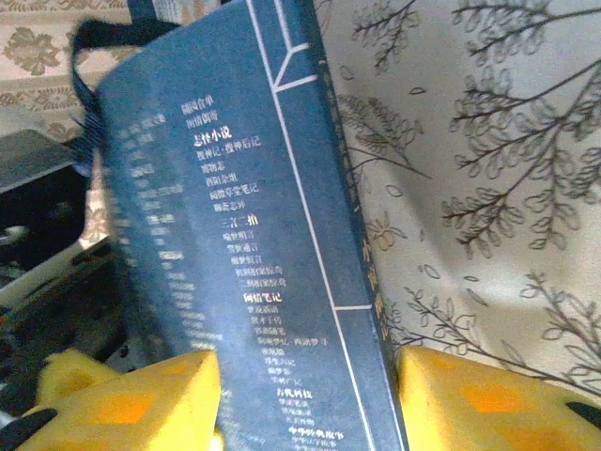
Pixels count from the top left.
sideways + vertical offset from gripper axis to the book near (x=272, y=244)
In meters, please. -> Left 0.009 meters, then up 0.029 meters
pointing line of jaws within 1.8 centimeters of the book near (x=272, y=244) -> No
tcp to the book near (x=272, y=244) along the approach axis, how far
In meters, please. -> 0.011 meters
